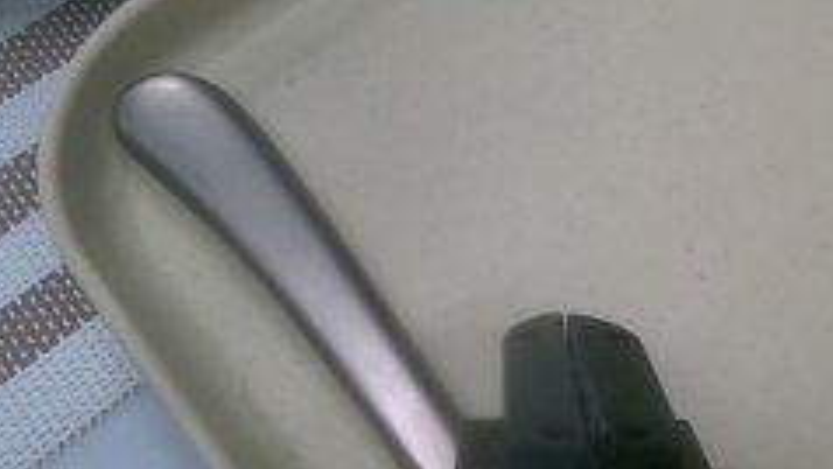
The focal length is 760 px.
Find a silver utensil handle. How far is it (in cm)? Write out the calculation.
Pixel: (187, 131)
Opposite edges: (273, 296), (339, 238)
Apparent size = √((339 - 273)² + (296 - 238)²) = 88 px
Physical size ≈ 1.4 cm
Depth = focal length × physical size / apparent size = 760 × 1.4 / 88 = 12.1 cm
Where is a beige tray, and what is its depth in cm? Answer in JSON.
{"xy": [817, 145], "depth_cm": 12.9}
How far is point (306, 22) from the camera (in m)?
0.134
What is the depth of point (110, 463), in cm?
11.6
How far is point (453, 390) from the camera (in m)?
0.118
